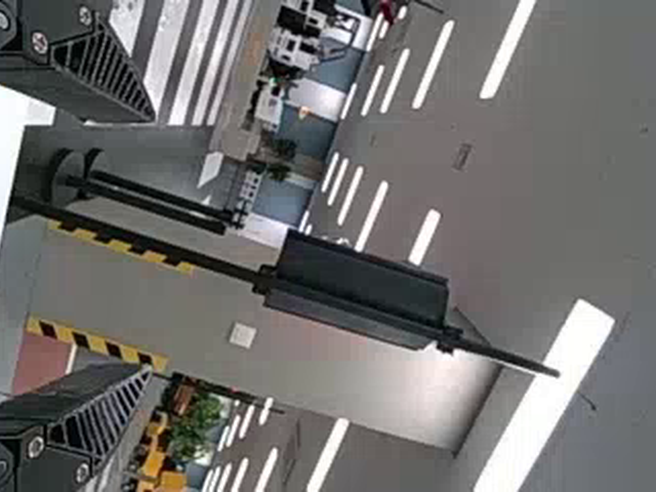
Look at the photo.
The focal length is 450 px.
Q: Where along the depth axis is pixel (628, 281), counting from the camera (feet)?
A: 6.7
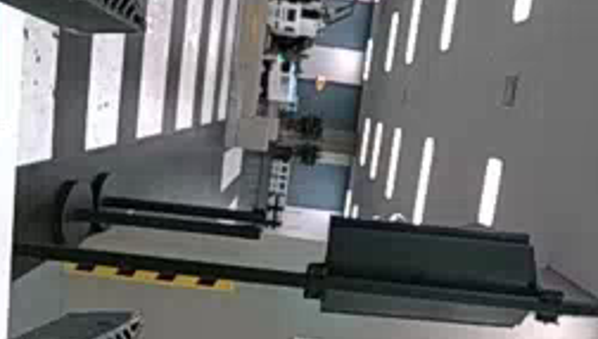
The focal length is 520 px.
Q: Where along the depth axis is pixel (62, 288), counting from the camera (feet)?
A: 7.6
